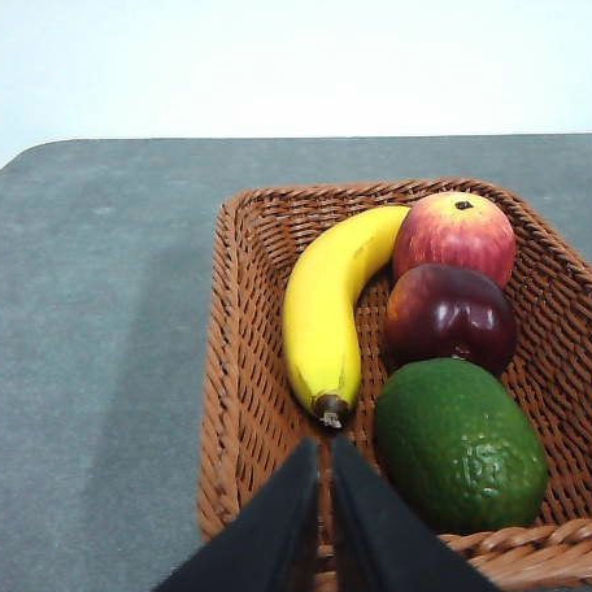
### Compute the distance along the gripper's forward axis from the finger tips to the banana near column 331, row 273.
Around 21.1 cm forward.

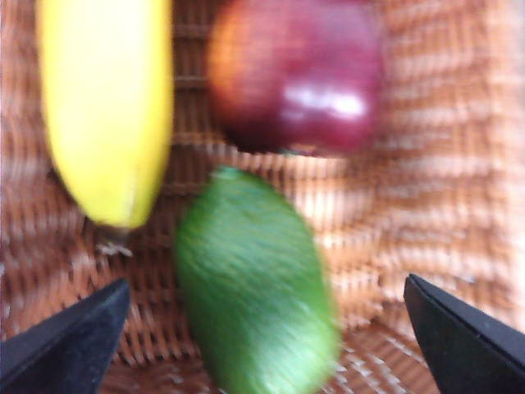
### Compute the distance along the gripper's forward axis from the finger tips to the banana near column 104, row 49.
Around 2.1 cm forward.

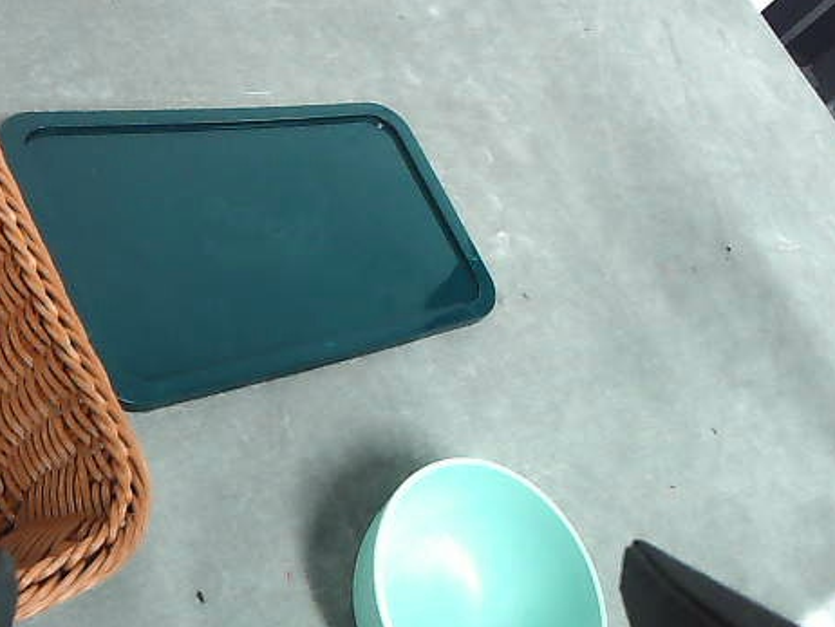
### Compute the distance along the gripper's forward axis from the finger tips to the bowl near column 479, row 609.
Around 23.0 cm forward.

